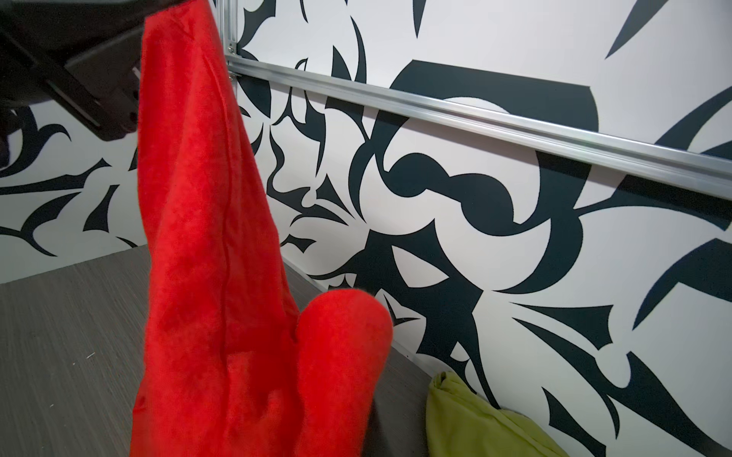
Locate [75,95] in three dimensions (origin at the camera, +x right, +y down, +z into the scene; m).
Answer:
(-0.156, -0.072, 0.145)

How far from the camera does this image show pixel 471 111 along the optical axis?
1.111ft

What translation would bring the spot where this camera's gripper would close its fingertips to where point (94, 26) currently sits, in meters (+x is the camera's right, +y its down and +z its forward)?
(-0.125, -0.146, 0.032)

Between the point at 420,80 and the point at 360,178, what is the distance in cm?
19.2

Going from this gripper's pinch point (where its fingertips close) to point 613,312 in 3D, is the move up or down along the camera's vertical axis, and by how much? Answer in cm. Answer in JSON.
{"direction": "down", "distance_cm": 4.7}

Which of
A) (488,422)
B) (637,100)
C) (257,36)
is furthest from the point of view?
(257,36)

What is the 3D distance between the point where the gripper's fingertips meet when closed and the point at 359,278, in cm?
48.3

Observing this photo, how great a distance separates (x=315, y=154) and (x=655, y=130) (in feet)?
1.65

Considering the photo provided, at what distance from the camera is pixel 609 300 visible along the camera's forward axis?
326mm

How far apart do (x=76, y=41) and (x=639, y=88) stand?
1.512ft

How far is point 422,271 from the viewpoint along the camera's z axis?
481mm

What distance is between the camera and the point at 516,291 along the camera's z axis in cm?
38.8

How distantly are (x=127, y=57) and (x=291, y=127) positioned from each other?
475mm

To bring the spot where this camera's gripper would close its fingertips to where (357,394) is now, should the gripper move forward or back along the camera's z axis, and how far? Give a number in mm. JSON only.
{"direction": "back", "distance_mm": 19}

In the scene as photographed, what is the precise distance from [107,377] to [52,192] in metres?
0.39

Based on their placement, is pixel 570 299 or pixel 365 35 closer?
pixel 570 299

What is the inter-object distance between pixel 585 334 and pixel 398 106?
401mm

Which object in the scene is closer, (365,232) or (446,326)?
(446,326)

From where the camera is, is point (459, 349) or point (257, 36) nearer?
point (459, 349)

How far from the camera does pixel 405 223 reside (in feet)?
1.58

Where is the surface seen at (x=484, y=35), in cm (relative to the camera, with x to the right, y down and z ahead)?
(17.7, -24.1, 33.8)

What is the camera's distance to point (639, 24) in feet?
0.84

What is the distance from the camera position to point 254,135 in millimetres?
675

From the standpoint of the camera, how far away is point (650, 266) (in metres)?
0.30

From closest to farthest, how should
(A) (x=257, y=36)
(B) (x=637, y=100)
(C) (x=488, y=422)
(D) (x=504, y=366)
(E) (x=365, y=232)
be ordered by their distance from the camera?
(B) (x=637, y=100) → (C) (x=488, y=422) → (D) (x=504, y=366) → (E) (x=365, y=232) → (A) (x=257, y=36)

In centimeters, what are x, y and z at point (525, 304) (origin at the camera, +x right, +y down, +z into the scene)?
(26.2, 10.4, 38.4)

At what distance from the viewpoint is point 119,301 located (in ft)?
1.56
